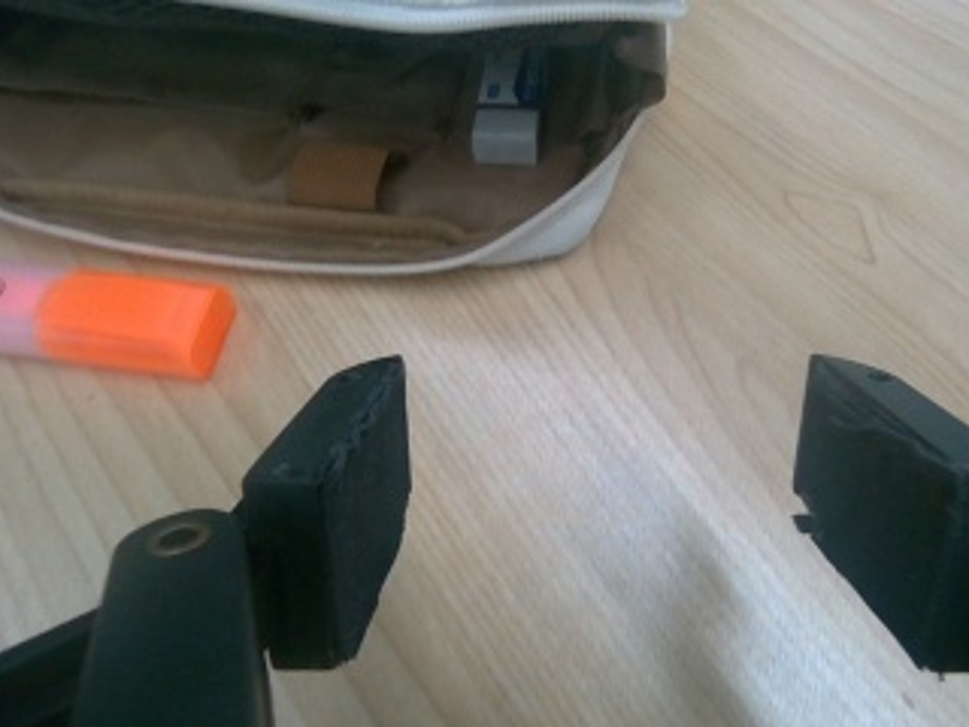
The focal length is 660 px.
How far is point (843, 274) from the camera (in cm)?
17.3
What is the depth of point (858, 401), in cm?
8.6
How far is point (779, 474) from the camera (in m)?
0.149
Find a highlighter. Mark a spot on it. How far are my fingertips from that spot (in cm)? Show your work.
Where the fingertips would meet: at (599, 401), depth ≈ 11.2 cm
Highlighter: at (143, 325), depth ≈ 15.5 cm
Ahead = object depth − fingertip depth = 15.5 − 11.2 = 4.3 cm
Right of the fingertips ≈ -10.4 cm
Down from the fingertips ≈ -1.5 cm
Total distance = √(ahead² + right² + down²) = √(4.3² + (-10.4)² + (-1.5)²) = 11.4 cm
